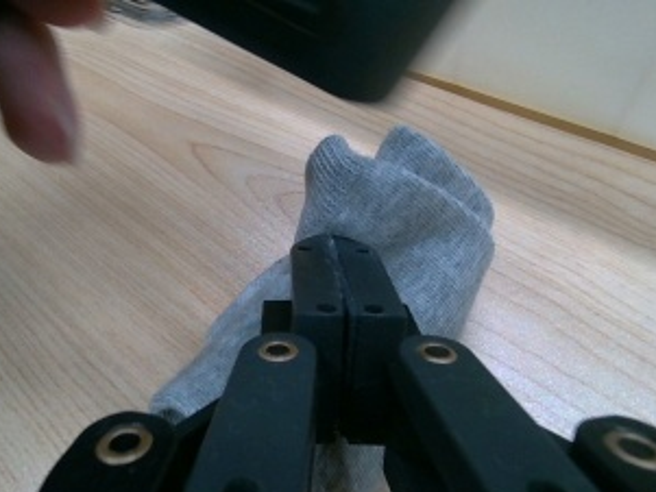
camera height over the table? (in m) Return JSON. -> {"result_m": 0.112}
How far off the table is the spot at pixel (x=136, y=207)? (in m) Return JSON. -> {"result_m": 0.000}
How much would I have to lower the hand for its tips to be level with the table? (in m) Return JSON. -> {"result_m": 0.019}
